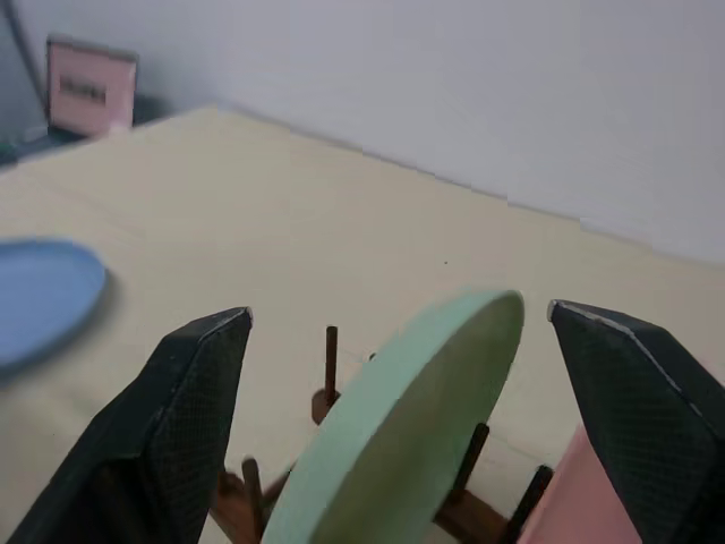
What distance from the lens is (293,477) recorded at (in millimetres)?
113

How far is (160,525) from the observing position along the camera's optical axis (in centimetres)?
6.4

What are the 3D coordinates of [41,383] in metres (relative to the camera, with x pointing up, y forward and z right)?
(-0.089, 0.353, -0.252)

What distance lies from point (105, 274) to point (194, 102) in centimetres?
53.1

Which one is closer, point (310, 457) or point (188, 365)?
point (188, 365)

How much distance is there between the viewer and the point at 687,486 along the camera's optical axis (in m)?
0.062

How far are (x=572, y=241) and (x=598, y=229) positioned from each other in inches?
2.40

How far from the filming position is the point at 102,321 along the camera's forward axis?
0.409 meters

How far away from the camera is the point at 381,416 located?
0.379ft

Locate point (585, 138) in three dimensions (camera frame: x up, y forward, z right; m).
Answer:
(0.158, 0.526, 0.271)

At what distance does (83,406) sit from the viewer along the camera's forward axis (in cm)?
33.9

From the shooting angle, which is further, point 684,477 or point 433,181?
point 433,181

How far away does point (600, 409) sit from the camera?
0.272 ft

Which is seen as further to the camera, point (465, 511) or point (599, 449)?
point (465, 511)

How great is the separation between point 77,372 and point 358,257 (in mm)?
284

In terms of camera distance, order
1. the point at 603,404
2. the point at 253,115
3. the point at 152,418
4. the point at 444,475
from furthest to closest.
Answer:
the point at 253,115, the point at 444,475, the point at 603,404, the point at 152,418

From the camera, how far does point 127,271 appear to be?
469 millimetres

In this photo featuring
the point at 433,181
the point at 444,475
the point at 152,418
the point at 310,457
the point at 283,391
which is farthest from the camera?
the point at 433,181

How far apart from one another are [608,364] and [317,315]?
353 millimetres

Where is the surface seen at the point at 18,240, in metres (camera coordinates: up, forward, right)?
(0.034, 0.482, -0.369)

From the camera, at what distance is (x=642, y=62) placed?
459 mm

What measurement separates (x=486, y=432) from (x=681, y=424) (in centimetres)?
19.4

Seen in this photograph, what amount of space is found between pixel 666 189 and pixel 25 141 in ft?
4.180
